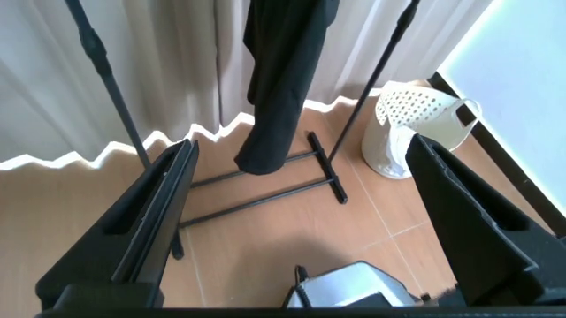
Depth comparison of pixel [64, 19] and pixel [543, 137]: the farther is pixel [543, 137].
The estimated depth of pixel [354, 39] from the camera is 1.20 metres.
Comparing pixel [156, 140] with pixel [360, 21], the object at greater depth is pixel [156, 140].
